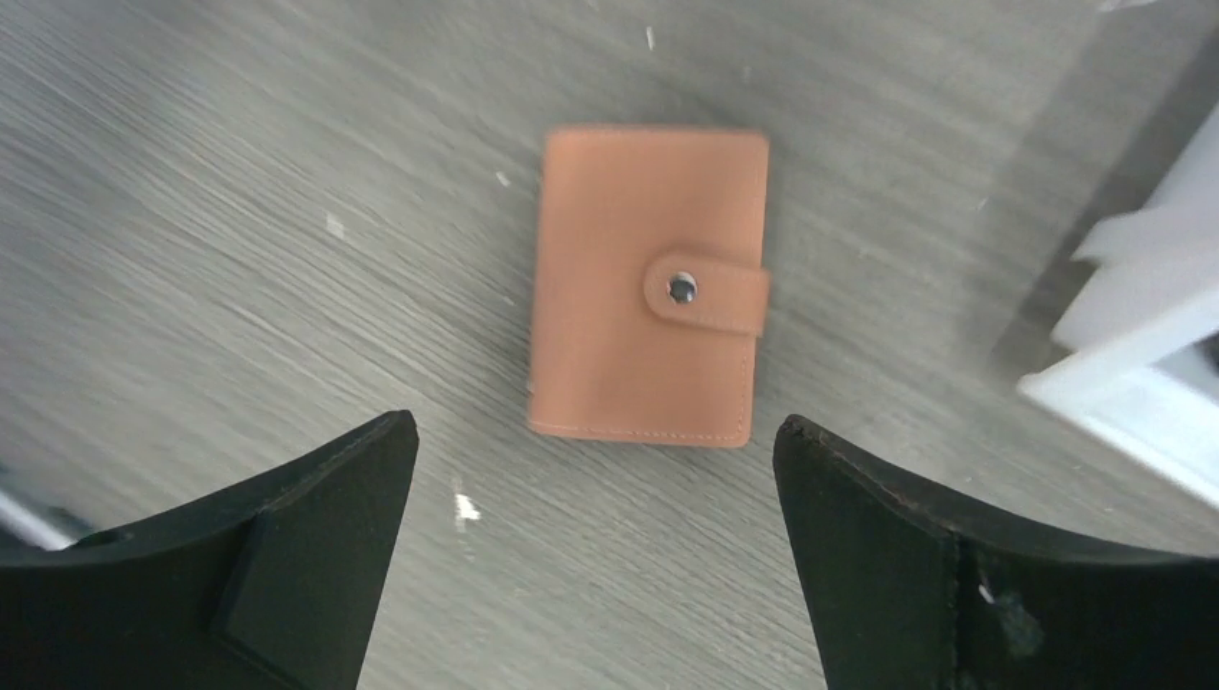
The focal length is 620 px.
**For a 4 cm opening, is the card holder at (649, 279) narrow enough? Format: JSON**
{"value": false}

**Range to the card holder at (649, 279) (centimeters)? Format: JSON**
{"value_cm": 20.2}

